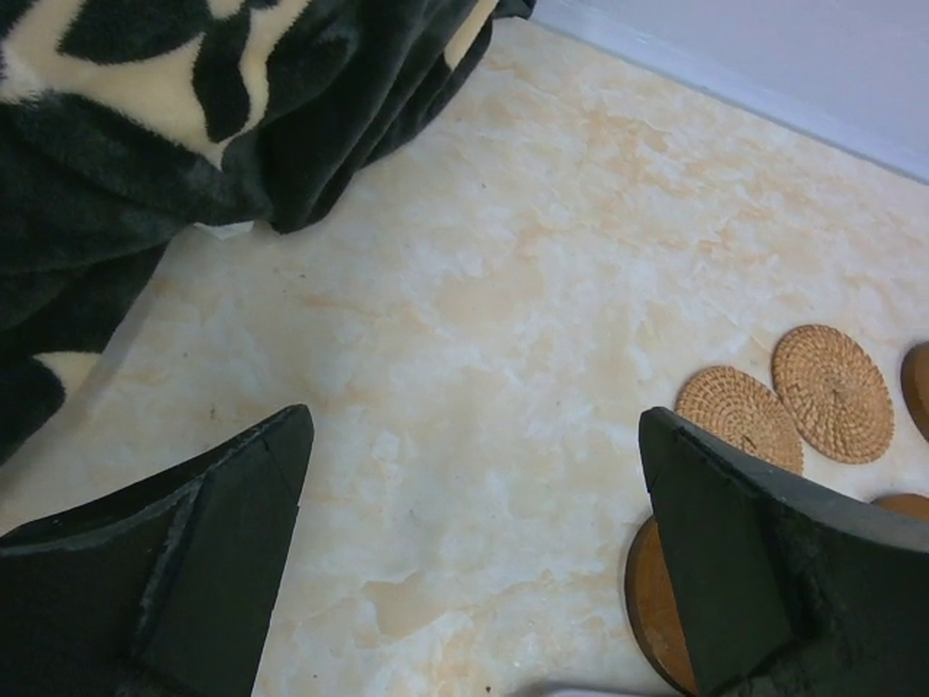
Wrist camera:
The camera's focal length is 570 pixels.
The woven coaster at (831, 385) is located 37 centimetres from the end effector's fingertips.
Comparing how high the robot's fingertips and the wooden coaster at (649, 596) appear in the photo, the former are higher.
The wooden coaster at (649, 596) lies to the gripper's right.
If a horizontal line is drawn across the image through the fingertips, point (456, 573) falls below it.
